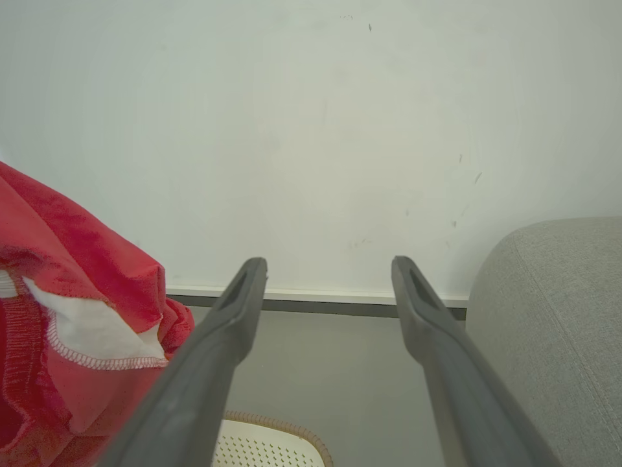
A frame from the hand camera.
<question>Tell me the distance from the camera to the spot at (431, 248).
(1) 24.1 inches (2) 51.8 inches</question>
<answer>(1)</answer>
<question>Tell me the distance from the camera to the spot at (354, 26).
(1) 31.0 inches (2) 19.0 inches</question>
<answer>(2)</answer>
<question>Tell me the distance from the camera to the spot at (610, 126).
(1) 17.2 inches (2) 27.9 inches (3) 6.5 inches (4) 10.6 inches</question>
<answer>(1)</answer>
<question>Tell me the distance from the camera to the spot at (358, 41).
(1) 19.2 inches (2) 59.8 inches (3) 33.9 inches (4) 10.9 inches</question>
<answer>(1)</answer>
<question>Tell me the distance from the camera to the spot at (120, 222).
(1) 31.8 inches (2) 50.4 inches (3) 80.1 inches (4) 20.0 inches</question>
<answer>(1)</answer>
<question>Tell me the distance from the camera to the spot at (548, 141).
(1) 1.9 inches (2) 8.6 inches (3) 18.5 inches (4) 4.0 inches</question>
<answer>(3)</answer>
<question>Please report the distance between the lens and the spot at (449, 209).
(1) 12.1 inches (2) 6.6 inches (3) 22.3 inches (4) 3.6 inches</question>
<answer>(3)</answer>
